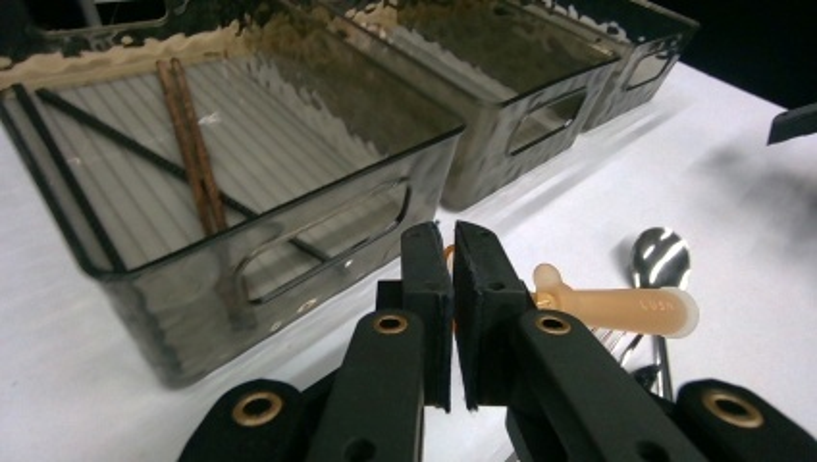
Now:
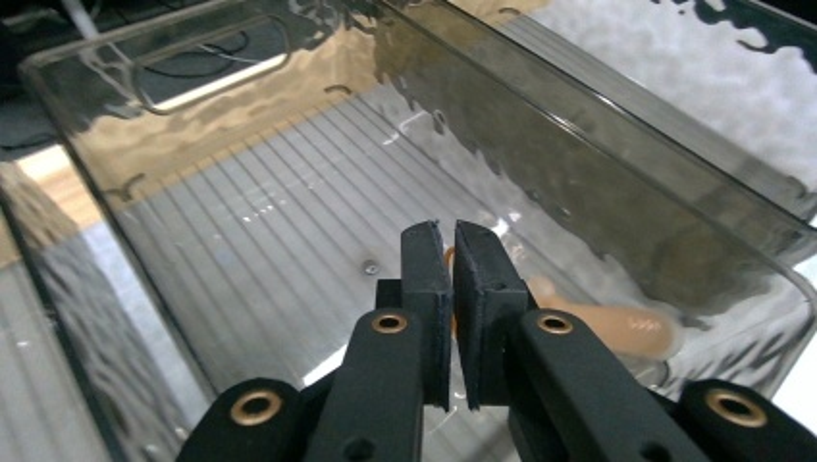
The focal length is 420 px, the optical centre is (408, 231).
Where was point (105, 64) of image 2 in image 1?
out of view
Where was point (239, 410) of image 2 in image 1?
on the gripper
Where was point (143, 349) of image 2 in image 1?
[280, 102]
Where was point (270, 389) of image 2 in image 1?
on the gripper
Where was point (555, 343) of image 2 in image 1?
on the gripper
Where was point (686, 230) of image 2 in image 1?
[570, 47]
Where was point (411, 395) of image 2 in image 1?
on the gripper
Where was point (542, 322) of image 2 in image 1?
on the gripper
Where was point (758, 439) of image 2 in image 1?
on the gripper
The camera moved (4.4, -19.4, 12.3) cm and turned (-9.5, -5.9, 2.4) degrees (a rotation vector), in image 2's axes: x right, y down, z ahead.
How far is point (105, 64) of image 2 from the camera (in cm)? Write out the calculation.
Match in image 1: out of view, so can't triangulate
Depth by eye ≈ 18.5 cm
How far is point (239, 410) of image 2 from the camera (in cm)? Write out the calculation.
Match in image 1: it moves with the camera, so can't triangulate
Depth by eye ≈ 5.6 cm
